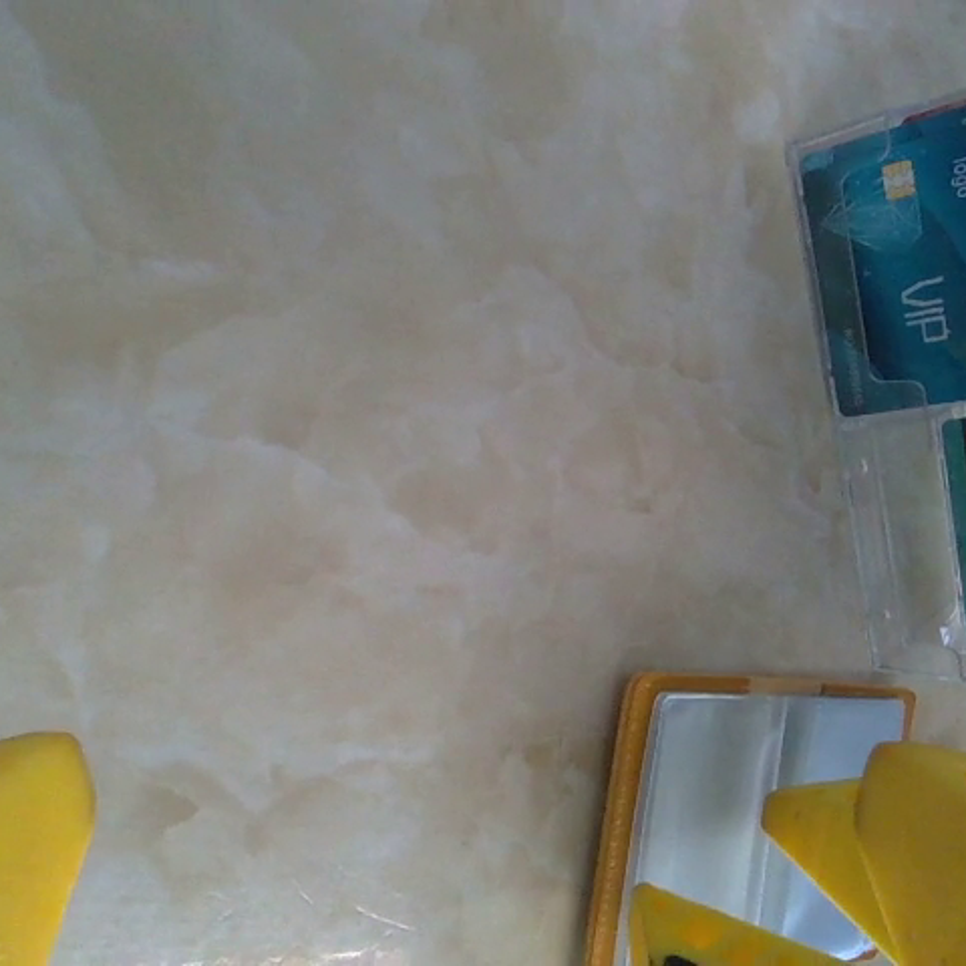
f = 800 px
- left or right for the holder located at [723, 806]
- right
- In the direction the fingers point, how far is the blue VIP card located at [924, 262] ahead of the jaws?
- 19.2 centimetres
- how far ahead of the gripper tips is the holder located at [723, 806] along its axis
- 10.7 centimetres
- What horizontal-and-vertical displacement aligns the gripper with the blue VIP card located at [924, 262]?
- right 14.5 centimetres, then up 2.7 centimetres
